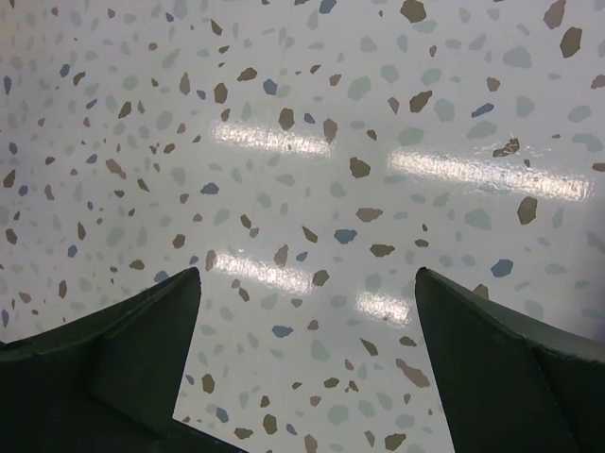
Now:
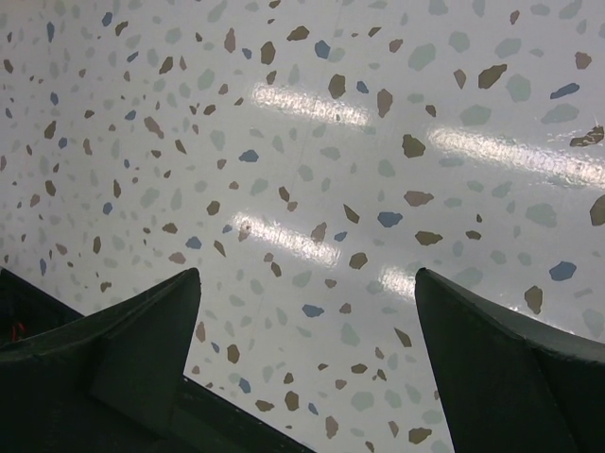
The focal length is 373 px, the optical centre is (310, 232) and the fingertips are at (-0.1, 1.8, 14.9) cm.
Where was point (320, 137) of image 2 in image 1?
[274, 165]
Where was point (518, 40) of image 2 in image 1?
[438, 69]
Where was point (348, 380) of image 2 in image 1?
[322, 396]
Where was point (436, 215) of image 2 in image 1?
[386, 228]
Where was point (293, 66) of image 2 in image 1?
[245, 103]
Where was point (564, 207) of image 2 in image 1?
[496, 210]
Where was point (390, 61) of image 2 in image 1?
[332, 94]
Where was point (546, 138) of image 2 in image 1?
[473, 151]
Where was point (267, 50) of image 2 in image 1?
[219, 90]
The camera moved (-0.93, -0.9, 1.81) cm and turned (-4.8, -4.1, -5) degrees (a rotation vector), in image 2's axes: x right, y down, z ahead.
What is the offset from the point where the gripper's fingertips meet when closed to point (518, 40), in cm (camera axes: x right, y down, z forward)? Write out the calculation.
Same point in image 1: (438, 69)
Lens distortion: small
With the camera's turn undone = (438, 69) rotated by (4.8, 4.1, 5) degrees = (491, 39)
Parallax in x = 491 - 518 = -27 px
Pixels from centre = 491 - 310 = 181 px
Depth = (focal length * move right - pixels from centre * move ahead) / parallax = (373 * (-0.93) - 181 * 1.81) / (-27) = (-346.89 - 327.61) / (-27) = -674.5 / (-27) = 25.0 cm
Right of the camera ~ 14.2 cm
Down from the camera ~ -13.1 cm
Offset = (right, down, depth) - fingertips = (14.2, -13.1, 25.0) - (-0.1, 1.8, 14.9) = (14.3, -14.9, 10.1) cm
If I closed now, would that point be between the fingertips? no
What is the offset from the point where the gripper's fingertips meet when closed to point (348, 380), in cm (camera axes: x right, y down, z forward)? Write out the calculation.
Same point in image 1: (322, 396)
Lens distortion: small
With the camera's turn undone = (322, 396) rotated by (4.8, 4.1, 5) degrees = (335, 362)
Parallax in y = 362 - 380 = -18 px
Pixels from centre = 362 - 232 = 130 px
Depth = (focal length * move down - pixels from centre * move ahead) / parallax = (373 * (-0.9) - 130 * 1.81) / (-18) = (-335.7 - 235.3) / (-18) = -571 / (-18) = 31.7 cm
Right of the camera = (x - centre x) * depth / focal length = (348 - 310) * 31.7 / 373 = 3.2 cm
Down from the camera = (y - centre y) * depth / focal length = (380 - 232) * 31.7 / 373 = 12.6 cm
Offset = (right, down, depth) - fingertips = (3.2, 12.6, 31.7) - (-0.1, 1.8, 14.9) = (3.3, 10.8, 16.8) cm
If I closed now, would that point be between the fingertips? no
